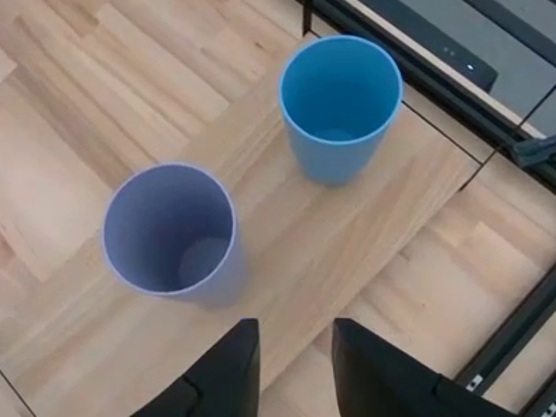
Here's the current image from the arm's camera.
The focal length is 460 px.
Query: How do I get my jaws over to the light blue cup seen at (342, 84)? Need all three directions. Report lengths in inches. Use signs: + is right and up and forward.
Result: +2.0, +2.3, +10.5
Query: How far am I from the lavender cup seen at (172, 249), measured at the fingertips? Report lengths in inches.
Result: 10.4
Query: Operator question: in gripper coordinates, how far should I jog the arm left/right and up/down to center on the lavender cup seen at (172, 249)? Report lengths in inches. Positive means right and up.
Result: -3.1, -2.5
